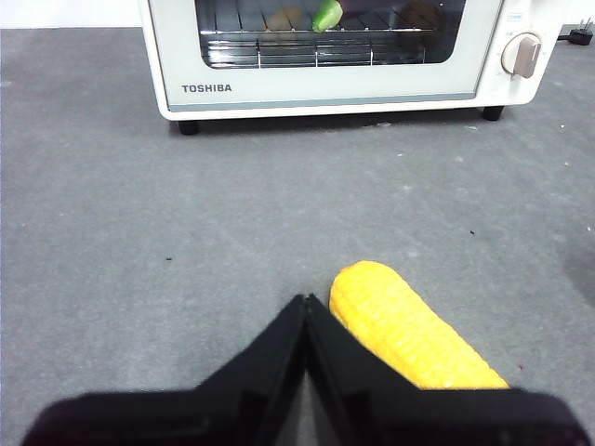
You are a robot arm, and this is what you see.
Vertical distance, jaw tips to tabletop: 10.4 centimetres
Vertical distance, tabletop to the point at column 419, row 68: 6.5 centimetres
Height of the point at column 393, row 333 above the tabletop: 4.3 centimetres
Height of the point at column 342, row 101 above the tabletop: 3.7 centimetres
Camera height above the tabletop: 20.6 centimetres
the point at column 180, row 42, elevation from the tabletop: 9.2 centimetres
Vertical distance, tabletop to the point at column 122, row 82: 0.0 centimetres
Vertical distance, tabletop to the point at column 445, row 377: 4.7 centimetres
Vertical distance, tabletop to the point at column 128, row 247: 0.0 centimetres
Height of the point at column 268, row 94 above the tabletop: 4.6 centimetres
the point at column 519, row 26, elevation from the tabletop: 10.2 centimetres
